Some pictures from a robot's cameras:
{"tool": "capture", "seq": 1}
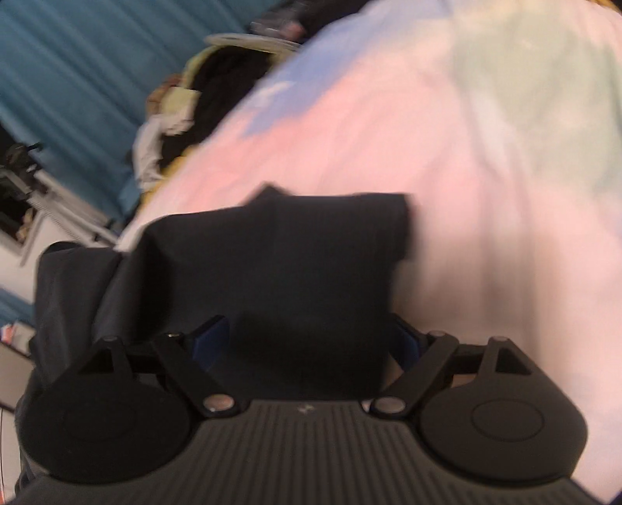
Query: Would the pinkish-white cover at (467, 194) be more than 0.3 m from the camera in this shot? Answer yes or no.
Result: No
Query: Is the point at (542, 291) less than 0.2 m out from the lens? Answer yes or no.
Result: Yes
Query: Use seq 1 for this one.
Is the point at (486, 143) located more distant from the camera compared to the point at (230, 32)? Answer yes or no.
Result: No
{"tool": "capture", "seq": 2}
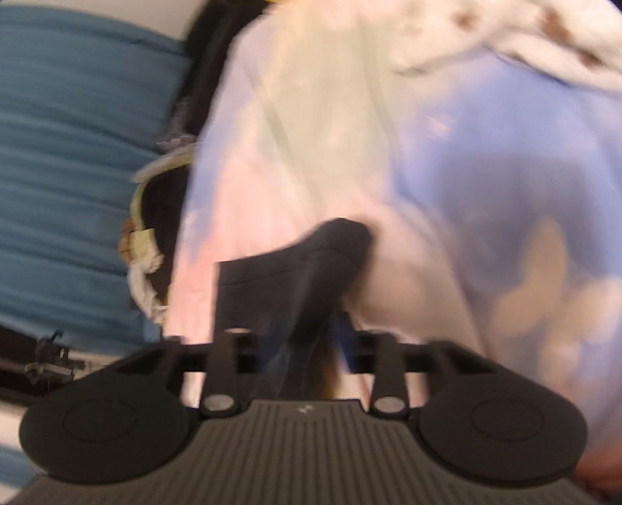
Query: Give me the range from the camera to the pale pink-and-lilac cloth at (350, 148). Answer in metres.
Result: 0.222 m
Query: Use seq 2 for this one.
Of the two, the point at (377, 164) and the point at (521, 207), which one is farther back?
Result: The point at (377, 164)
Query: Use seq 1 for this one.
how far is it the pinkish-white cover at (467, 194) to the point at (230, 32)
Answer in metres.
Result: 1.368 m
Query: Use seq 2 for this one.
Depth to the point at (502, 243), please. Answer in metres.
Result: 0.127 m
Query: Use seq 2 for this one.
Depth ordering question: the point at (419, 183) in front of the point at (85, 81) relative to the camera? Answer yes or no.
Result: Yes
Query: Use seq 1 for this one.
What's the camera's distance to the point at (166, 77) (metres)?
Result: 1.020 m
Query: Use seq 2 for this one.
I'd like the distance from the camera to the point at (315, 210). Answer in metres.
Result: 0.241 m
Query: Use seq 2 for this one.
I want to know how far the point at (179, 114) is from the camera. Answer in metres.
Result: 1.219 m
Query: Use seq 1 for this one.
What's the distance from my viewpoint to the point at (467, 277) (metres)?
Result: 0.132 m
